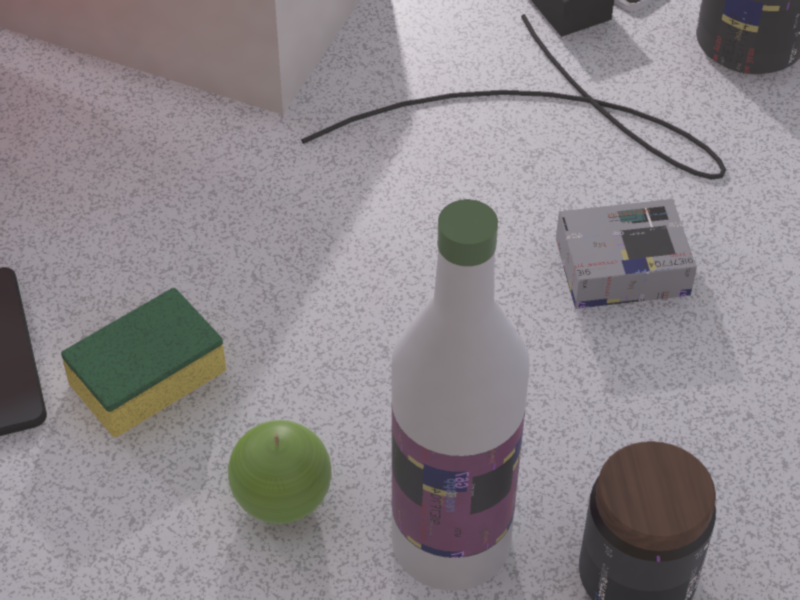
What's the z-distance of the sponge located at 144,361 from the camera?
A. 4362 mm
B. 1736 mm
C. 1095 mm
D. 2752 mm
C
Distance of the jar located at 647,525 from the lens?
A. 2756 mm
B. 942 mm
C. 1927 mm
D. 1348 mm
B
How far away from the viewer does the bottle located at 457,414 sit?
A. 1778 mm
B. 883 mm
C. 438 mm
B
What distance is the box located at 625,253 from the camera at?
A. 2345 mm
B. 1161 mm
B
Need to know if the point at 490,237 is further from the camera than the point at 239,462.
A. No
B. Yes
A
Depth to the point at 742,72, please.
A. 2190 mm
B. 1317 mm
B
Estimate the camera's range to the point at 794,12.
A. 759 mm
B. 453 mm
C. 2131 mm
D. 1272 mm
D
